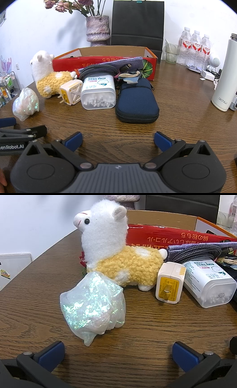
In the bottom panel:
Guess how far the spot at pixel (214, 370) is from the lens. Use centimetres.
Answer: about 7.6 centimetres
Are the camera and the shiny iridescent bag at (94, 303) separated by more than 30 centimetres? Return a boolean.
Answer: false
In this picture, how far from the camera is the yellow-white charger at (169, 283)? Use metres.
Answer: about 0.196 metres
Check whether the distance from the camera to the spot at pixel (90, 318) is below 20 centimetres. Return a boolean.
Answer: true
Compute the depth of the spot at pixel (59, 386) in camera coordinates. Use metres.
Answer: about 0.061 metres
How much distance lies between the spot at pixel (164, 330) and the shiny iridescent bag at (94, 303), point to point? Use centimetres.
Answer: about 8.6 centimetres
